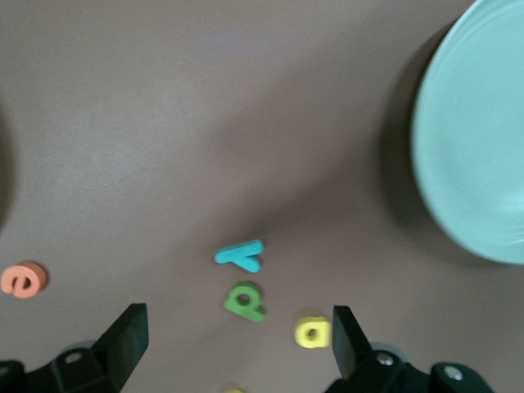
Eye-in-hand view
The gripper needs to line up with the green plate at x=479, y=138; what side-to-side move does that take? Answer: Right: 17 centimeters
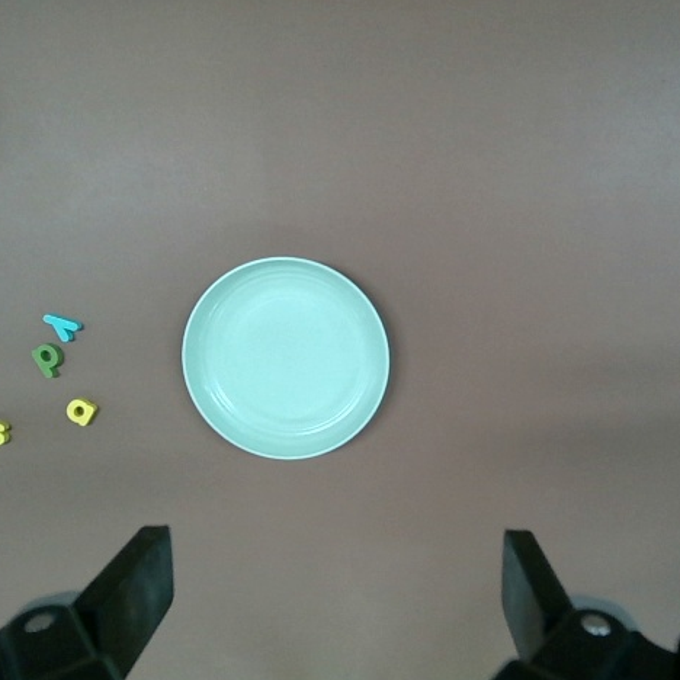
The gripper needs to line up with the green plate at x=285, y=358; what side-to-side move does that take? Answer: Left: 8 centimeters
